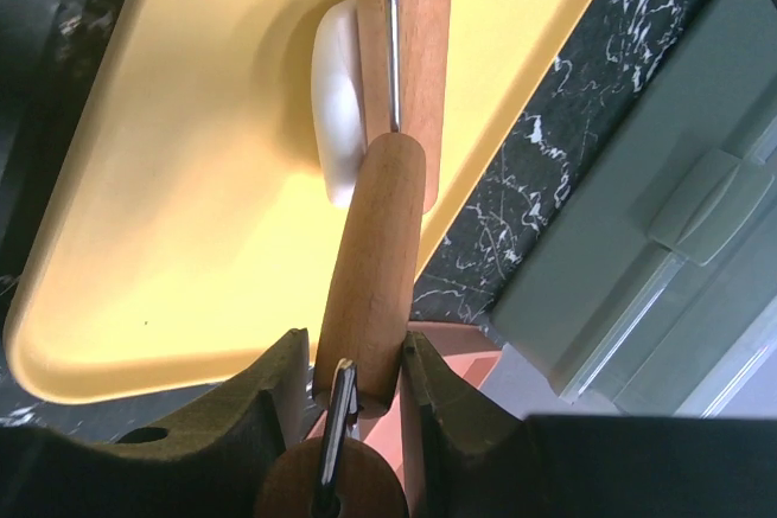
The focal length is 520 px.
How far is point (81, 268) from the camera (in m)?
0.163
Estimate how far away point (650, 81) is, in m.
0.479
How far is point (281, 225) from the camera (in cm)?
22.2
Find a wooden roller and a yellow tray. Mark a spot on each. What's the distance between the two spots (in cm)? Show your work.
Wooden roller: at (367, 312), depth ≈ 12.9 cm
Yellow tray: at (182, 262), depth ≈ 19.2 cm
Difference across the image ≈ 7.2 cm
Depth difference = 19.2 - 12.9 = 6.3 cm
Straight-line distance = √(difference across the image² + depth difference²) = √(7.2² + 6.3²) = 9.6 cm
